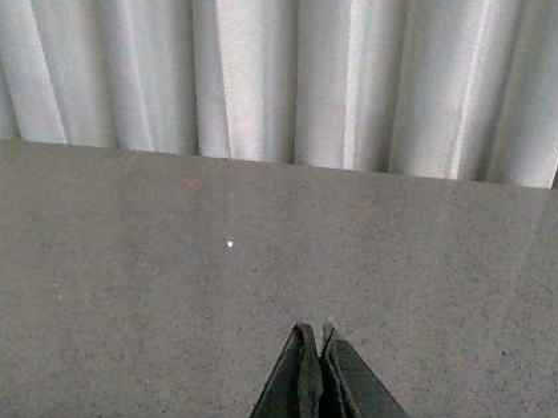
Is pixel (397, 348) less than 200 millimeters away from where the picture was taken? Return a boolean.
False
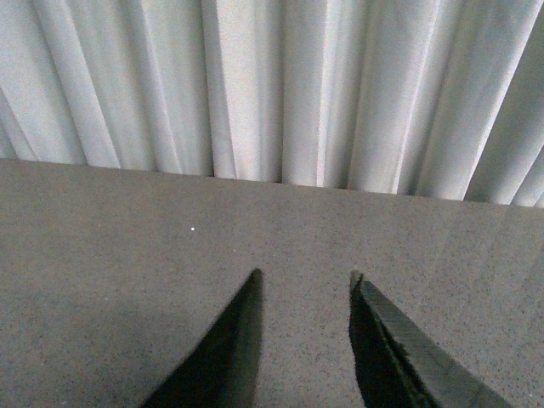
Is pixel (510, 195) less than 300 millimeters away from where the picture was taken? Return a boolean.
False
